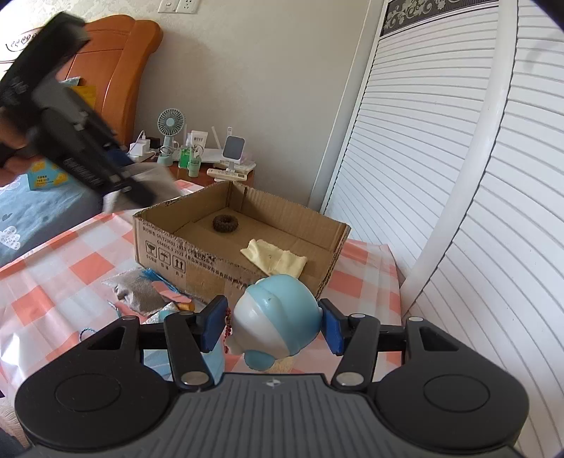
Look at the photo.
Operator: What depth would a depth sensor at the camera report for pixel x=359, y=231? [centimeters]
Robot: It's about 77.0 cm away.
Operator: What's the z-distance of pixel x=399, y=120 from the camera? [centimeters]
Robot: Pixel x=399, y=120 sits about 60.5 cm away.
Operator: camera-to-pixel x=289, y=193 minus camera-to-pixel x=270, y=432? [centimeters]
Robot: Roughly 112.9 cm.
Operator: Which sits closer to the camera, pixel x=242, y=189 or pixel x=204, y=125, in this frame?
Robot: Pixel x=242, y=189 sits closer.
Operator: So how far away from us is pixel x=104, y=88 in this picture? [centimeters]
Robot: The depth is 70.3 cm.
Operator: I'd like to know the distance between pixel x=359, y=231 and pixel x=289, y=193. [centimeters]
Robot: That's roughly 48.0 cm.
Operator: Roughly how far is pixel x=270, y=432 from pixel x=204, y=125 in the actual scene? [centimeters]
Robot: Estimated: 112.3 cm.
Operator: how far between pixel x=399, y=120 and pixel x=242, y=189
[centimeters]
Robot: Roughly 47.4 cm.
